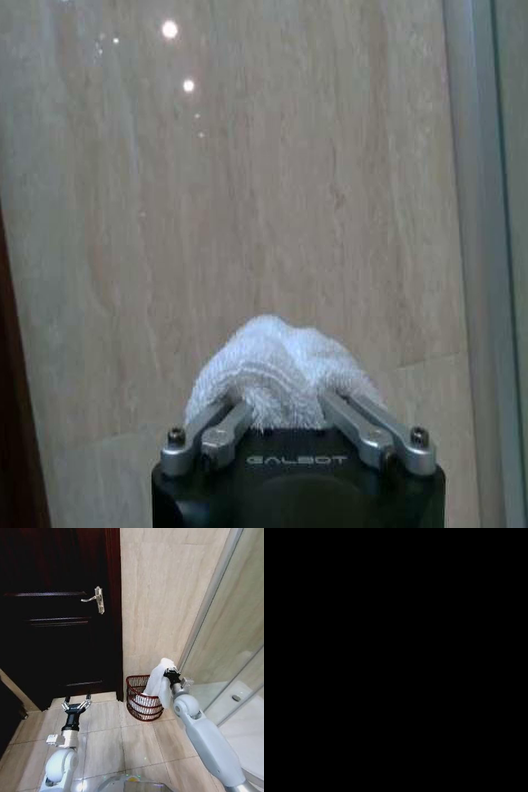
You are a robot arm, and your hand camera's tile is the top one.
How far is the towel at (x=278, y=378) from where the picture was taken, in cm? Round it. Just the number. Answer: 15
Say the depth of the point at (x=472, y=493). (in cm) Round it. Just the number. Answer: 42
Depth of the point at (x=242, y=29) from the viewer, in cm? Round it. Just the number. Answer: 39
